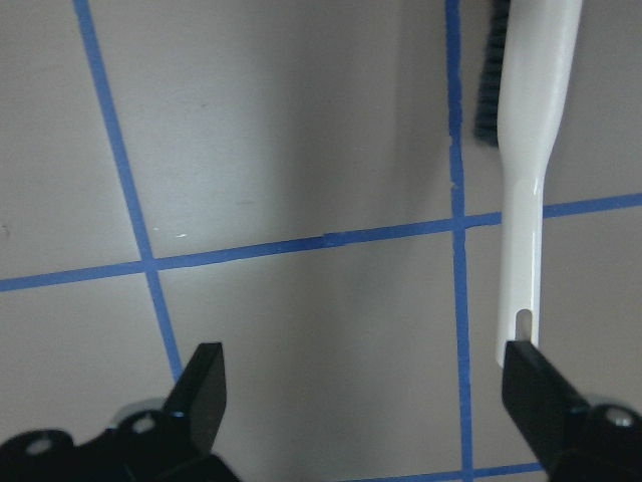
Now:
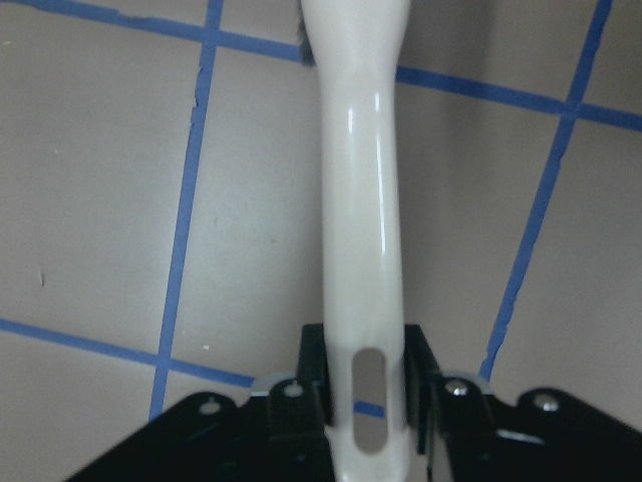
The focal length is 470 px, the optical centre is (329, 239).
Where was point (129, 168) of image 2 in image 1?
[37, 83]
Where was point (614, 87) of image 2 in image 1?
out of view
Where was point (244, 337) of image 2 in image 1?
[213, 213]
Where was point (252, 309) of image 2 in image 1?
[210, 182]
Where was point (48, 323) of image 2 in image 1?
[30, 268]
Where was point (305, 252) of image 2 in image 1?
[236, 105]
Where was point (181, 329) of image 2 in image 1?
[152, 227]
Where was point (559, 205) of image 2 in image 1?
out of view
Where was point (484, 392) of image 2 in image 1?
on the gripper
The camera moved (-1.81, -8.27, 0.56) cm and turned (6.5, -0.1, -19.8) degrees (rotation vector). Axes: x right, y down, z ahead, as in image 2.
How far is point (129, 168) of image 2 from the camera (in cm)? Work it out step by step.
In image 1: (37, 83)
Lens distortion: small
Without the rotation = (37, 83) rotated by (-6.5, 0.1, 19.8) degrees = (108, 55)
Parallax in y = 55 − 168 = -113 px
Pixels from centre = 55 − 239 = -184 px
Depth = (focal length × move down − pixels from centre × move ahead) ÷ parallax = (470 × (-8.27) − (-184) × 0.56) ÷ (-113) = (-3886.9 − (-103.04)) ÷ (-113) = -3783.86 ÷ (-113) = 33.5 cm
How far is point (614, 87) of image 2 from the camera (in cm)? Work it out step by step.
In image 1: out of view, so can't triangulate
Depth by eye ≈ 29.7 cm
